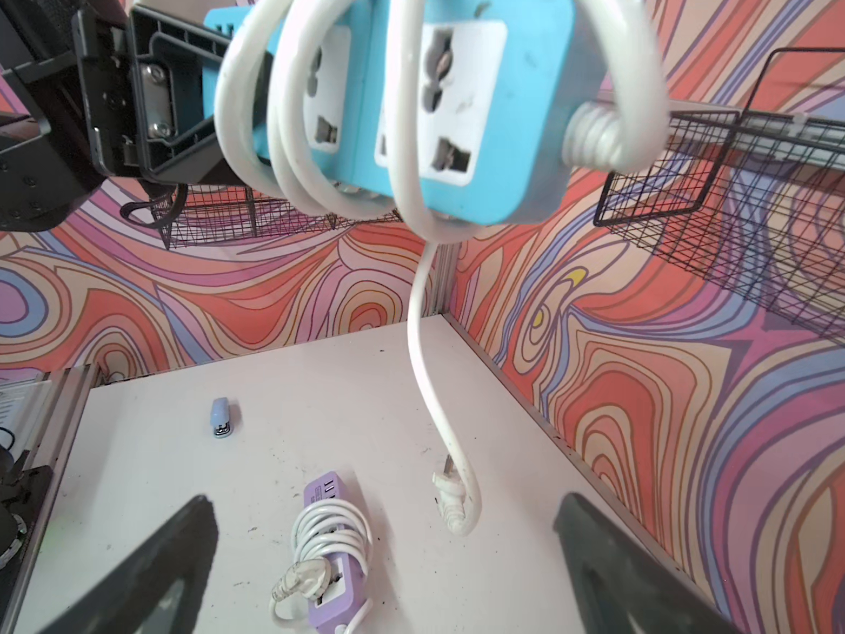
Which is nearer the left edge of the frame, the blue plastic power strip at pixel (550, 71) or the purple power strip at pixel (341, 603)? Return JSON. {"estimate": "the purple power strip"}
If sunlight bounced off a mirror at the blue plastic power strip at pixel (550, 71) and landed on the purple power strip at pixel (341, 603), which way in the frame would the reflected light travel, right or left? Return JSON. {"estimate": "left"}
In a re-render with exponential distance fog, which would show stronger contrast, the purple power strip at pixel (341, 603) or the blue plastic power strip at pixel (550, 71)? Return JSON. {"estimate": "the blue plastic power strip"}
